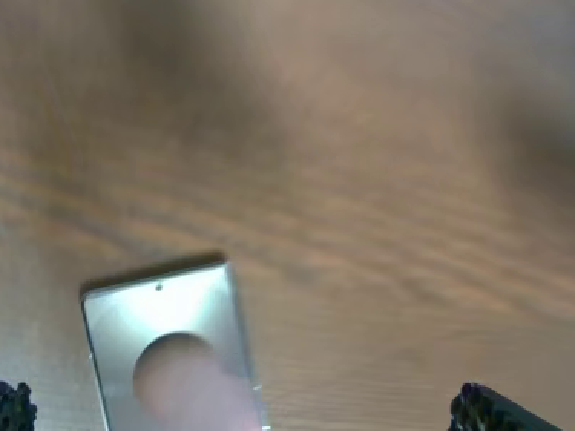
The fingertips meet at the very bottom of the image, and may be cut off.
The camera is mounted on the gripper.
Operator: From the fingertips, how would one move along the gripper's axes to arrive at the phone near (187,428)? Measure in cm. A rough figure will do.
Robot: Left by 3cm, down by 12cm, forward by 11cm.
